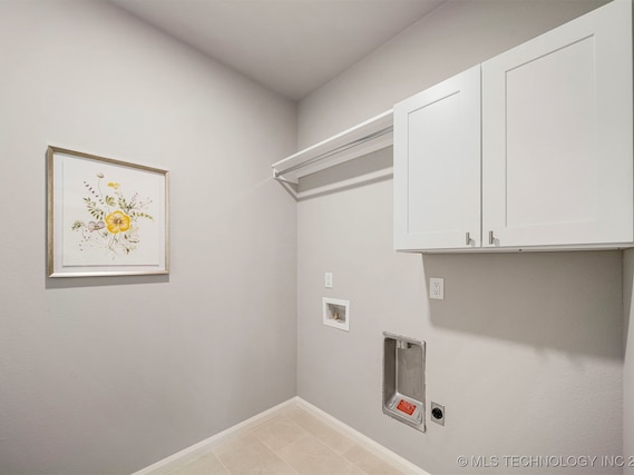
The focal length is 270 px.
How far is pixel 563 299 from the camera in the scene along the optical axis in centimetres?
123

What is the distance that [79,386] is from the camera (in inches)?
54.0

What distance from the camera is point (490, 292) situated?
4.68 ft

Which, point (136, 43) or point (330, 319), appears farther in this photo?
point (330, 319)

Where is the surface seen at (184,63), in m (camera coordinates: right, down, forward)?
(-0.92, -1.20, 1.82)

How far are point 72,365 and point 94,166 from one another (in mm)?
1065

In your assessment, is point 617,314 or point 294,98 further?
point 294,98

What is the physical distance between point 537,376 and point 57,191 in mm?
2476

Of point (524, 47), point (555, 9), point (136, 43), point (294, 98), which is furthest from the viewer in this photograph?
point (294, 98)

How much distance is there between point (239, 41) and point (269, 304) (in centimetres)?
197

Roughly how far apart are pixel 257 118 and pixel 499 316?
7.11ft

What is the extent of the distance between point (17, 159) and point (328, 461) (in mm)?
2428

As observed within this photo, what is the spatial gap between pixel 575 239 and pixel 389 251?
974 millimetres

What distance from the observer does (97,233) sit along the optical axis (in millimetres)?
1431

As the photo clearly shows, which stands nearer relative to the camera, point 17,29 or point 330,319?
point 17,29

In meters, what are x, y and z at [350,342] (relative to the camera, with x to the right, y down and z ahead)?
(0.24, 0.79, 2.06)

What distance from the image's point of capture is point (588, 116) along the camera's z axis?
95 cm

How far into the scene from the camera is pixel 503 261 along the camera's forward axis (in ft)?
4.56

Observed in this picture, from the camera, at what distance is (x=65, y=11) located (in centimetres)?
135

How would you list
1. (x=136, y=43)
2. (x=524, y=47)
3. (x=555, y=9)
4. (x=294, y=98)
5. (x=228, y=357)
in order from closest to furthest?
(x=524, y=47), (x=555, y=9), (x=136, y=43), (x=228, y=357), (x=294, y=98)

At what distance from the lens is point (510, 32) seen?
1394 millimetres

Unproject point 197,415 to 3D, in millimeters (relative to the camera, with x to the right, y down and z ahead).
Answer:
(-824, 1223, 1821)

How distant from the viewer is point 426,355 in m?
1.66
